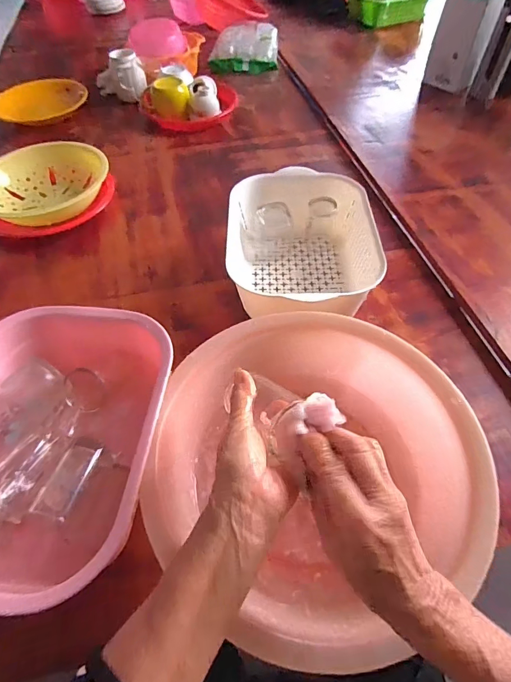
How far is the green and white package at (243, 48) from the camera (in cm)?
117.2
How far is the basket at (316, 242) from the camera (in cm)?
61.2
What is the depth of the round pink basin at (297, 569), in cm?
41.3
